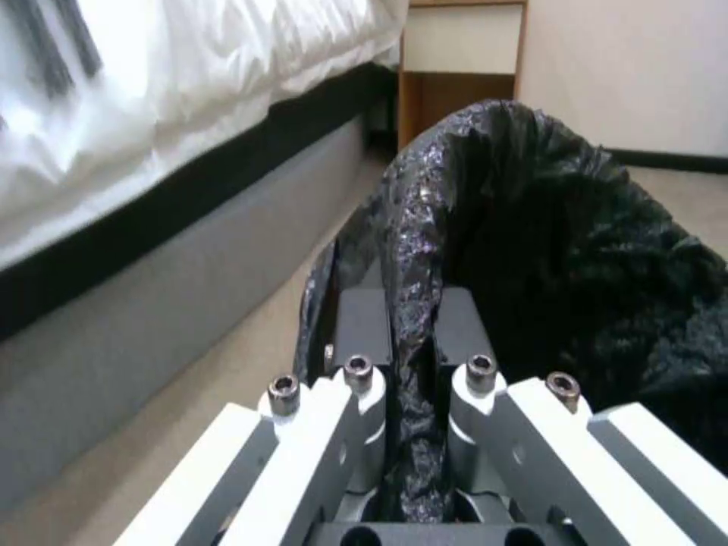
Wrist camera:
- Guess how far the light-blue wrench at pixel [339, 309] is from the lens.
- I can't see the light-blue wrench here.
- I'd like the distance from the camera to the spot at [327, 196].
- Maybe 1025 millimeters.
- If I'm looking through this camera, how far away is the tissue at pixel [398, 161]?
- There isn't a tissue in this view.
